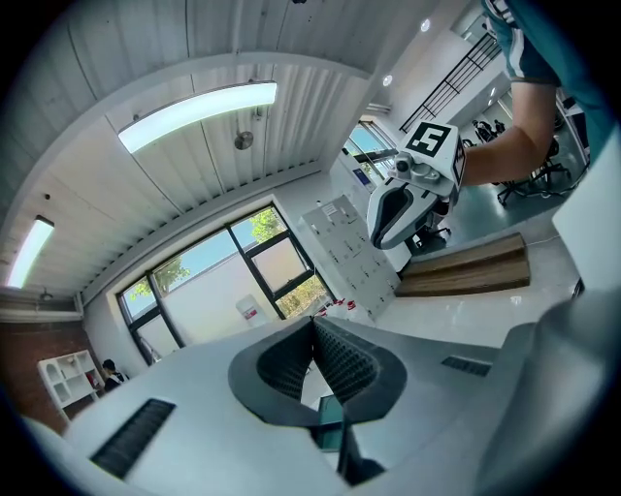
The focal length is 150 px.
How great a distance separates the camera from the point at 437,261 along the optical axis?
2162mm

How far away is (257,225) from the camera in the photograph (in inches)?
121.84

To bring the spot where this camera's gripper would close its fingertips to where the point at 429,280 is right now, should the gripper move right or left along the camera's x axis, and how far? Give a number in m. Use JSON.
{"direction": "right", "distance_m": 1.968}

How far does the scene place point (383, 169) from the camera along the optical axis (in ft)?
16.84

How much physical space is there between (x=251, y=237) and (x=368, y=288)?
8.203 feet

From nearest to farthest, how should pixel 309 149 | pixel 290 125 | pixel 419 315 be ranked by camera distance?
pixel 419 315 < pixel 290 125 < pixel 309 149

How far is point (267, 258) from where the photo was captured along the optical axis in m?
3.02

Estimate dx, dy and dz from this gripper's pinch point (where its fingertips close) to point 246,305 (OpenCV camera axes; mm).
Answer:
(-973, 855, 1899)

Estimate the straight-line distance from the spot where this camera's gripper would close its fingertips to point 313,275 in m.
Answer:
3.14

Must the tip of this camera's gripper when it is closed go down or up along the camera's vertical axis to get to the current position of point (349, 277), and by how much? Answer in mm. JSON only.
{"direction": "down", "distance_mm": 487}

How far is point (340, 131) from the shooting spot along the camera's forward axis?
2454 mm

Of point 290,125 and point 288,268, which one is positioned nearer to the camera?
point 290,125

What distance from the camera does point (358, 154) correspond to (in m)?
4.83

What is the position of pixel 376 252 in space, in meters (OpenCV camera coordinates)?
(1.257, 0.137, 2.678)

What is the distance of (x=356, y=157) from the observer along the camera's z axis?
15.503 feet

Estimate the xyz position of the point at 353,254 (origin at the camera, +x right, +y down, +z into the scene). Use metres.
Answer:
(0.742, 0.159, 2.518)

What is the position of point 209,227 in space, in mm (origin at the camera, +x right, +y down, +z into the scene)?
(-1980, -352, 2505)

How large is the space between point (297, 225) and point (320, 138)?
1.96m

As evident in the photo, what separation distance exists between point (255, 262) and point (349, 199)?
2.68 m

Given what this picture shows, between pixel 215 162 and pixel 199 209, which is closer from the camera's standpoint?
pixel 215 162

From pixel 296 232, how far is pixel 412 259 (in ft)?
8.43

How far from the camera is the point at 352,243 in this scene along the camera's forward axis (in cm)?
257.0

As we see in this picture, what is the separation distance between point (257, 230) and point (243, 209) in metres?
0.54

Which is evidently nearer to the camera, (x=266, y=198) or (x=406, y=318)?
(x=406, y=318)

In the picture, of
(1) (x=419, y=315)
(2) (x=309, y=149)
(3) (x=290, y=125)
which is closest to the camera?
(1) (x=419, y=315)

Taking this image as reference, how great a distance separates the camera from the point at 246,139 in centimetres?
134.7

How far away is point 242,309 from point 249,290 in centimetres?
73.8
